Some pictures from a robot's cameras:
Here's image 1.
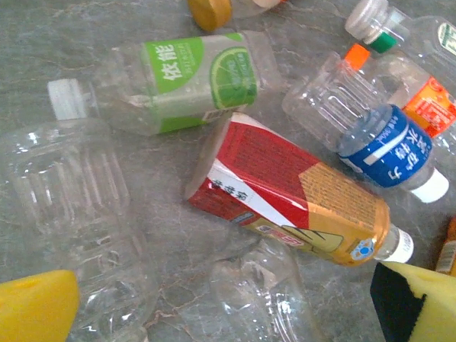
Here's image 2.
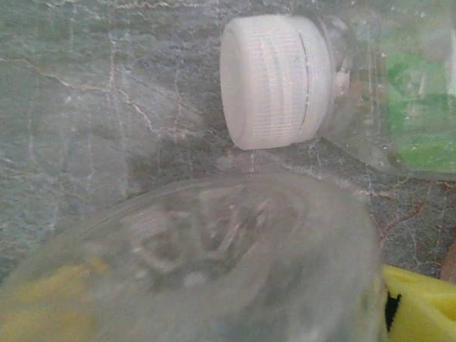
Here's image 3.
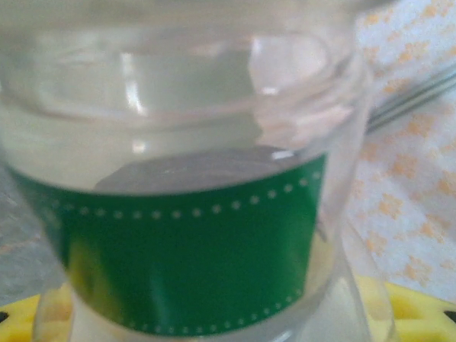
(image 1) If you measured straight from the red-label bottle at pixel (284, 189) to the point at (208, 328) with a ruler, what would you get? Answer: About 121 mm, straight-line.
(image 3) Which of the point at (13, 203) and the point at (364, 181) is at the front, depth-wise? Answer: The point at (13, 203) is nearer.
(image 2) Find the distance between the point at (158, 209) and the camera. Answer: It's roughly 98 mm from the lens.
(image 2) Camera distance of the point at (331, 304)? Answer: Around 83 mm.
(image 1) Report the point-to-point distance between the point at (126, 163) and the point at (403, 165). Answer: 221 mm
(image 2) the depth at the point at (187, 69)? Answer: Close to 102 mm.
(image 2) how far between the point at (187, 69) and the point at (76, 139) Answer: Roughly 44 mm in a straight line.
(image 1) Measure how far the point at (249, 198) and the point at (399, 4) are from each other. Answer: Just about 350 mm.
